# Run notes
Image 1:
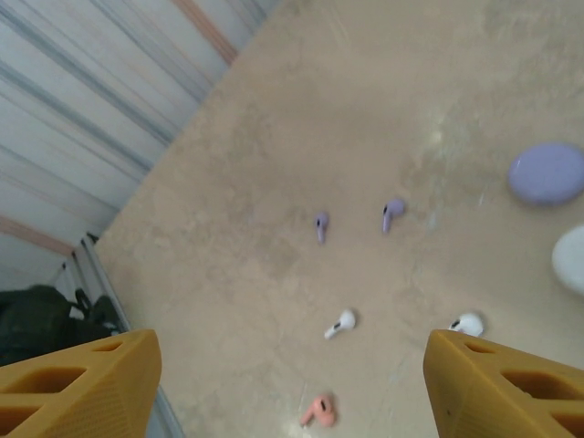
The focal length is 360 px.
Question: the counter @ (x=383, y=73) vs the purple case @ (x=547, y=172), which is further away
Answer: The counter.

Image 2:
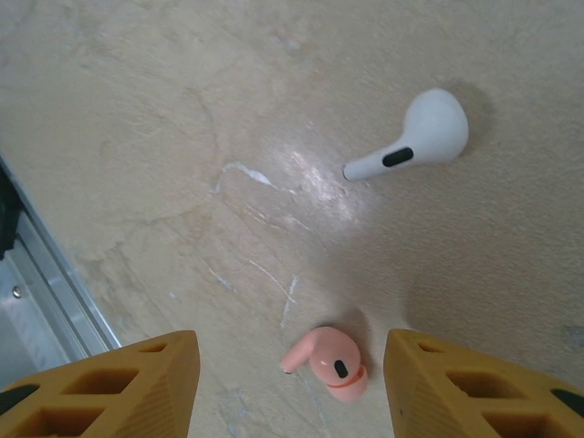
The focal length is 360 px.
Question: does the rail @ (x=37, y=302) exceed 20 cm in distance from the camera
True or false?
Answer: True.

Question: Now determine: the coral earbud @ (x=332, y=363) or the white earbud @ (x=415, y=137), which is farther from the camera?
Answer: The coral earbud.

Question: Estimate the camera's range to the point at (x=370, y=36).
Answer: 9.3 cm.

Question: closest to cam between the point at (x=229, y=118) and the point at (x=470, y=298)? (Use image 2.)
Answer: The point at (x=470, y=298).

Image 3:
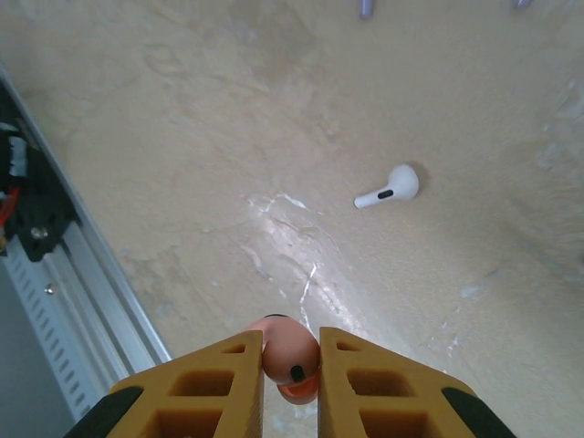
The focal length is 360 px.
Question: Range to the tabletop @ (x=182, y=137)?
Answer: 24.6 cm.

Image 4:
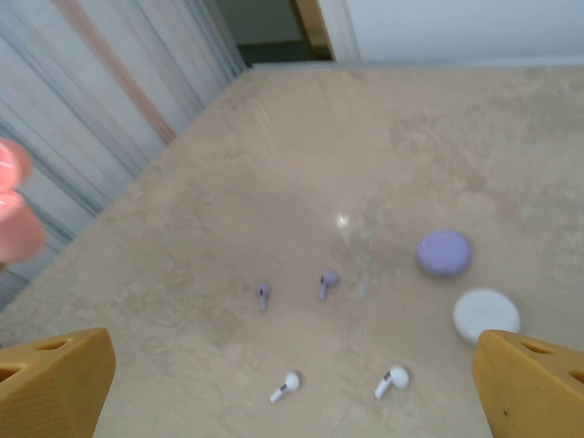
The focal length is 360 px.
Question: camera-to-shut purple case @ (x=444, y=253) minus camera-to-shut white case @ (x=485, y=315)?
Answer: 4.9 cm.

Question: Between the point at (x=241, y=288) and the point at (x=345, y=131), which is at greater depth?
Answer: The point at (x=345, y=131).

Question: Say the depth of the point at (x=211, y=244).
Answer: 50.9 cm.

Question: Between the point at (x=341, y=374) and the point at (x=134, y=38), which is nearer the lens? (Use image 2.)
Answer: The point at (x=341, y=374).

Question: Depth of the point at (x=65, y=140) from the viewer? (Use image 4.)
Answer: 67.2 cm.

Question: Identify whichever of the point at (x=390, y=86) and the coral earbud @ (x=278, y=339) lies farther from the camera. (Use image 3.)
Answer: The point at (x=390, y=86).

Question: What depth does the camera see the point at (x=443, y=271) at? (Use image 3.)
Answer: 16.7 cm.

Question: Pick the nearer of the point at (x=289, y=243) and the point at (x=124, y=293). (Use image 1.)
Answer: The point at (x=289, y=243).

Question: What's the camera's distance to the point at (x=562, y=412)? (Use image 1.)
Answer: 5.8 cm.

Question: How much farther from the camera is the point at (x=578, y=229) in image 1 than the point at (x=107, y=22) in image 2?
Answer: 8.0 cm.

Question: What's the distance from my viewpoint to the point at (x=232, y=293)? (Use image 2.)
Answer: 14.2 cm.

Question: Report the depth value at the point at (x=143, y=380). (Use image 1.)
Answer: 8.6 cm.

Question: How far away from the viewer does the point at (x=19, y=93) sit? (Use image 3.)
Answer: 34.7 cm.

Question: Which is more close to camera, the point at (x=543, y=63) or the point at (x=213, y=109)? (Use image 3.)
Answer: The point at (x=543, y=63).

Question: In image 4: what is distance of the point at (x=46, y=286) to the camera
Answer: 59.6 cm.

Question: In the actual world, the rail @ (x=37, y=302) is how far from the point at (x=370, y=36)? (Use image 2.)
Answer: 28.7 cm.

